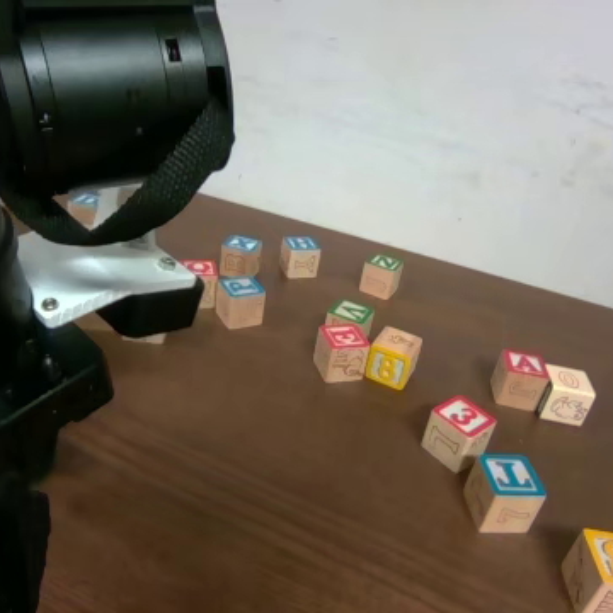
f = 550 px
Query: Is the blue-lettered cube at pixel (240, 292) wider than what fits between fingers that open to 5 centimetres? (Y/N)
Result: N.
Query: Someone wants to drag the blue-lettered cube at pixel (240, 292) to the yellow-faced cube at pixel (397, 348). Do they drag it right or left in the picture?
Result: Right.
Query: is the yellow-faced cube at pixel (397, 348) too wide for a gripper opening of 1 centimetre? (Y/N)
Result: Y.
